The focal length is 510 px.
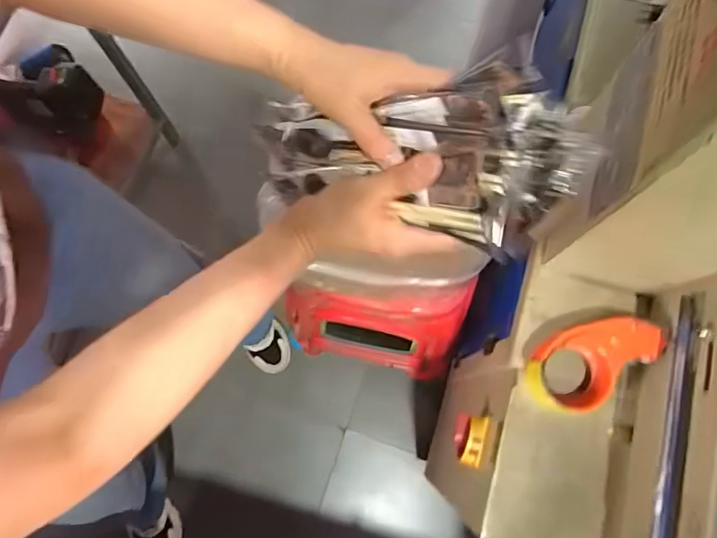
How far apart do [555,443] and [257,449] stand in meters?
0.81

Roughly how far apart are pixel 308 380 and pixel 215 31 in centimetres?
101.5

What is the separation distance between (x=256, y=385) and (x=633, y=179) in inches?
40.43

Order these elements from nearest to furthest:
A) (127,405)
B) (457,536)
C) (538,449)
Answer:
(127,405) < (538,449) < (457,536)

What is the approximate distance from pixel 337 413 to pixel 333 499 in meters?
0.20

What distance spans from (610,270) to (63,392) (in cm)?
59.5

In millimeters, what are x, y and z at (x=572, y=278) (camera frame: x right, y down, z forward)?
(278, 12, 664)

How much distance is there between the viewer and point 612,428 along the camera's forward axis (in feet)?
1.99

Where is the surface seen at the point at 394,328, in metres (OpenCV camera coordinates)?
(0.057, 0.095, 0.817)

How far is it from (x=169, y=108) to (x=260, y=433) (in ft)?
2.78

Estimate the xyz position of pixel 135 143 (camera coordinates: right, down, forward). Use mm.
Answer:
(-576, -324, 1320)

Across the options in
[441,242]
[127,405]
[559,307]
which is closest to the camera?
[127,405]

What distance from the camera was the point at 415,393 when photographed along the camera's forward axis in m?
1.21

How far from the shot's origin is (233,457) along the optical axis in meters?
1.22

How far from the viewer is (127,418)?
0.32 metres

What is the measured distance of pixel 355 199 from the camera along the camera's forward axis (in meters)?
0.35

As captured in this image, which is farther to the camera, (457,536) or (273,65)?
(457,536)

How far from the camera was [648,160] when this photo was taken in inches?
16.85

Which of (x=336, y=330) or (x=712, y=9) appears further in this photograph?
(x=336, y=330)

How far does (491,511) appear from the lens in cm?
59.1

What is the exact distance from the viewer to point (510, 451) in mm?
598

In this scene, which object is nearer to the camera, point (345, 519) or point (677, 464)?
point (677, 464)

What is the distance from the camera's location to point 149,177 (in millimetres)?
1356
